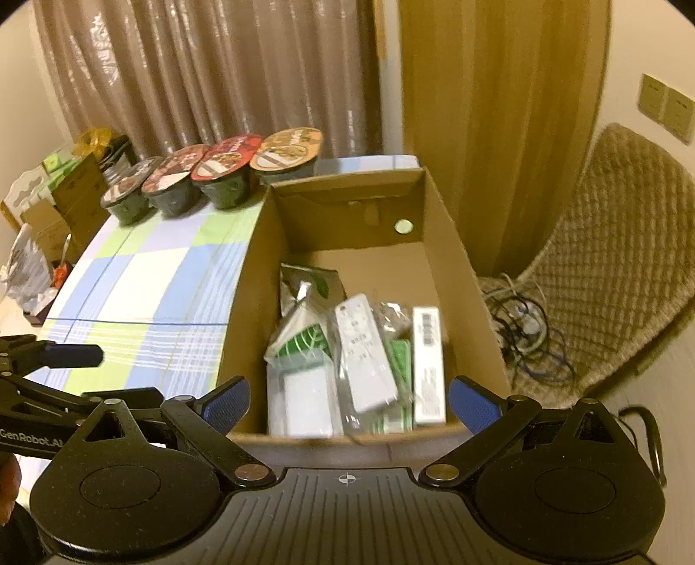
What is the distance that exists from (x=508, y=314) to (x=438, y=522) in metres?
0.768

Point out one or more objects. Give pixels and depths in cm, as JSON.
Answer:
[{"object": "slim white carton", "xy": [428, 365], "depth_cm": 27.5}, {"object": "quilted chair", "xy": [617, 261], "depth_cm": 47.5}, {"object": "white remote", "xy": [365, 352], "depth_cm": 29.3}, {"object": "cardboard box", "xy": [248, 304], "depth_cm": 30.6}]

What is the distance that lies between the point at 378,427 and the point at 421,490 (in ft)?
0.696

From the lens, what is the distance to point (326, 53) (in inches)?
43.51

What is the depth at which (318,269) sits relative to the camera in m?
0.432

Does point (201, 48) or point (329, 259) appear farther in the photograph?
point (201, 48)

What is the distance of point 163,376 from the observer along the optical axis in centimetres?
37.8

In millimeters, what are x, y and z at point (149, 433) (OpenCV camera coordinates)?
(-54, 37, 73)

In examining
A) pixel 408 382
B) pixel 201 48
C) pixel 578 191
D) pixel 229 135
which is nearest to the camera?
pixel 408 382

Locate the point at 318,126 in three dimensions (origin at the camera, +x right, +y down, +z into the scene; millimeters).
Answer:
(-122, -829, 1395)

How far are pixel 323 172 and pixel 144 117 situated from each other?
4.431ft

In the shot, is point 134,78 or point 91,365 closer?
point 91,365

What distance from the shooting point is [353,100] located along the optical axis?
4.192ft

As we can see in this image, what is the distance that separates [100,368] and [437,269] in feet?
1.694

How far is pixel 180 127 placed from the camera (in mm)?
1274

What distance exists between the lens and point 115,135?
1.256 meters

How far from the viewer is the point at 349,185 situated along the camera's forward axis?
15.85 inches

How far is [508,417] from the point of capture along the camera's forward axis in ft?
0.247
